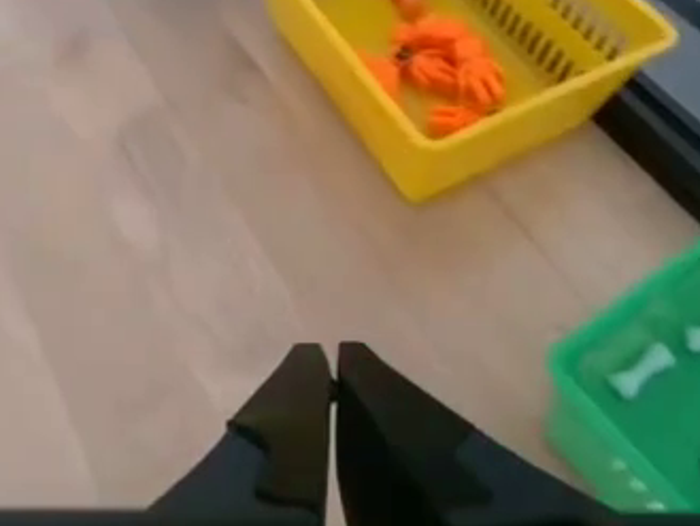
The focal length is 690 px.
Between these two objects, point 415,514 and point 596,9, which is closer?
point 415,514

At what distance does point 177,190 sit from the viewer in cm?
29.0

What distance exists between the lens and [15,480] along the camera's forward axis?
0.741 feet

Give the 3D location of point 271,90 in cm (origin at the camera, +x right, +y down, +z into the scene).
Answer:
(-3.8, -8.1, 32.1)

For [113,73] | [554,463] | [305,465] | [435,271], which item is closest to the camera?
[305,465]

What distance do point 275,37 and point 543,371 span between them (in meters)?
0.201

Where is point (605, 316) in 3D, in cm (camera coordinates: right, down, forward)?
(7.3, 1.5, 21.2)

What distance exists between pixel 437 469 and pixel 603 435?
0.145m

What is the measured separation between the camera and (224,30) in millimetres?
339

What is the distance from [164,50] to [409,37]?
119mm

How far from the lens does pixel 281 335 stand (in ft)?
0.854

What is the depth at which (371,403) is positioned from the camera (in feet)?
0.275

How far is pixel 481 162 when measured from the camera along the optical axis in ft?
0.923

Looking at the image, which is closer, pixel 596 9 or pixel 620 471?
pixel 620 471

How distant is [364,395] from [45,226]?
9.20 inches

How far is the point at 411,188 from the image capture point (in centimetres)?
28.1

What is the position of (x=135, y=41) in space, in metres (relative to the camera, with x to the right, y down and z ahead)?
(-0.108, -0.111, 0.333)

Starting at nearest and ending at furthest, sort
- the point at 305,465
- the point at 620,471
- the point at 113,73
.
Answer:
the point at 305,465 < the point at 620,471 < the point at 113,73

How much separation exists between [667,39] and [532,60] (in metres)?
0.069

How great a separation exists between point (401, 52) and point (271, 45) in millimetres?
64

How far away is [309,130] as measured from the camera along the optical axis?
0.310m

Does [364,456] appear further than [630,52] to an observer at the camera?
No

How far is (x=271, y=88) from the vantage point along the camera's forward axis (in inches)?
12.69
